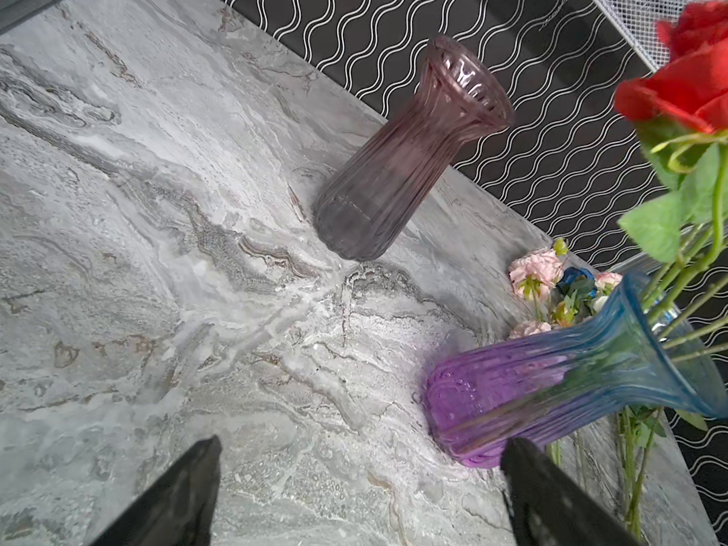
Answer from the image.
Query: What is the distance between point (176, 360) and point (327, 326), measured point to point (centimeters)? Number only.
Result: 13.8
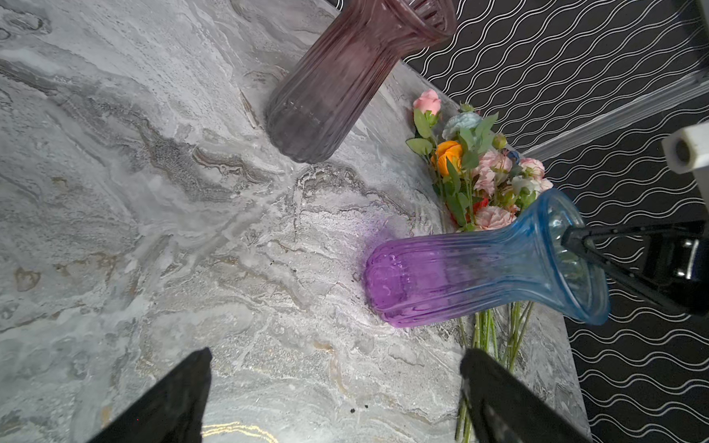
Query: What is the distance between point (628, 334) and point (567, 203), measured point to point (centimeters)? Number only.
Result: 64.9
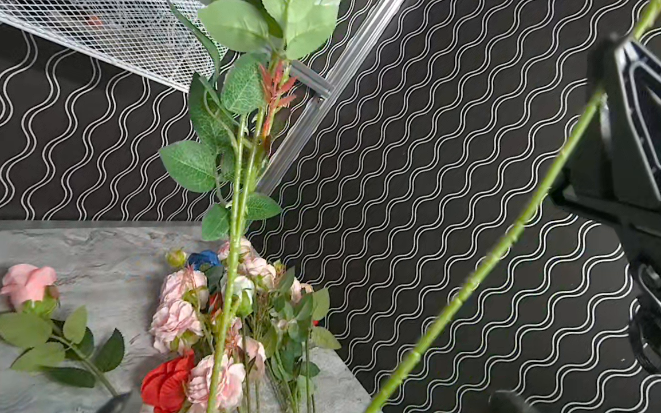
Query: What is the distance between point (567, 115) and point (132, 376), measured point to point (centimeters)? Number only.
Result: 79.8
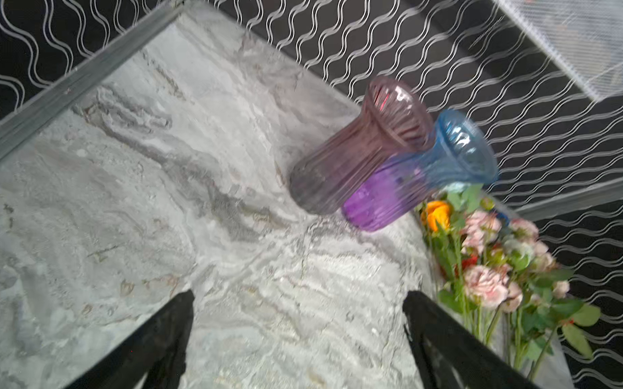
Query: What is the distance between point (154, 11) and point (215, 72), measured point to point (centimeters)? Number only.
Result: 18.8
